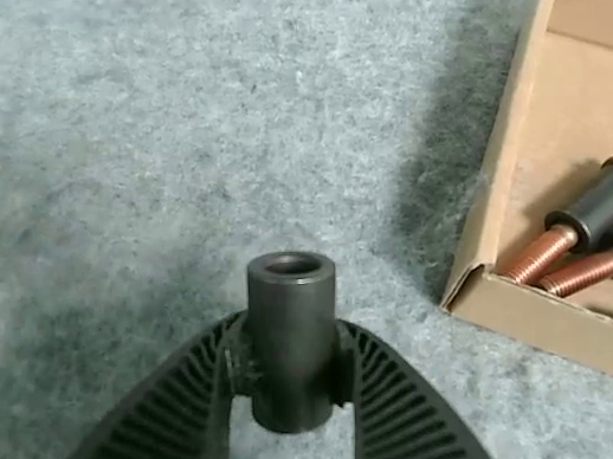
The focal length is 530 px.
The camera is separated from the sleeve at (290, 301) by 105mm.
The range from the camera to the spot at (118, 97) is 208mm.
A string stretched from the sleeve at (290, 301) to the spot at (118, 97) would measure 140mm.
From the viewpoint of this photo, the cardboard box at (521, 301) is 145mm away.
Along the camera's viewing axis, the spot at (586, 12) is 217mm out.
